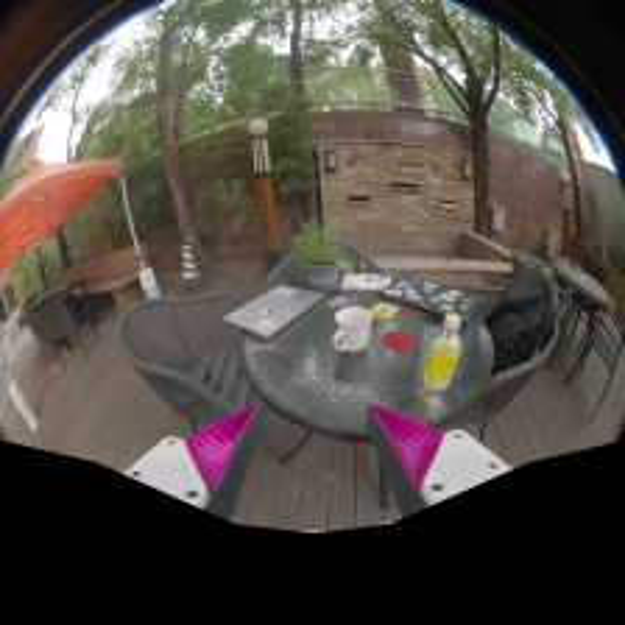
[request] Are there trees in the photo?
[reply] Yes, there are.
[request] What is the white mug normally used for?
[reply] It is normally used for drinking hot drinks such as coffee or tea.
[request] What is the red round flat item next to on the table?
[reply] It is next to the white mug.
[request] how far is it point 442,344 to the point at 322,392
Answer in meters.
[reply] 0.26m
